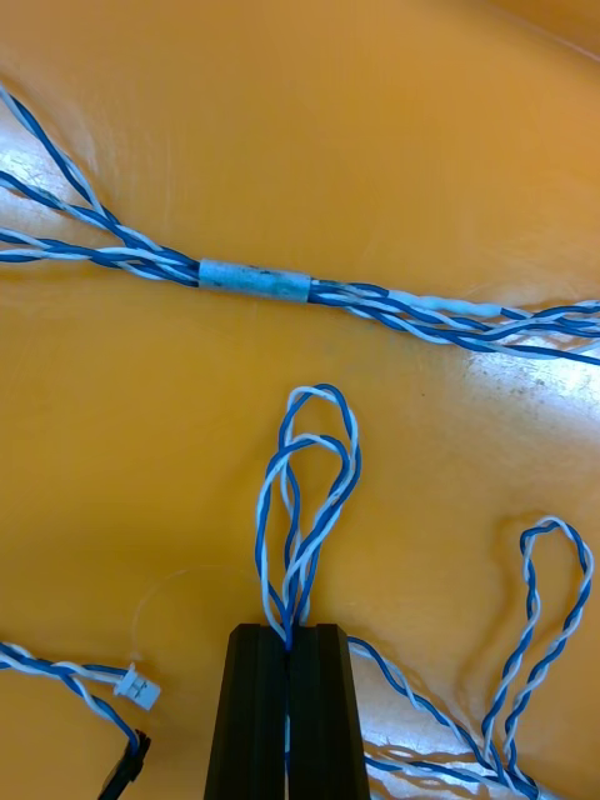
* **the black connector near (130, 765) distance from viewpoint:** 9.7 centimeters
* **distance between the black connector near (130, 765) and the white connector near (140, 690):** 1.3 centimeters
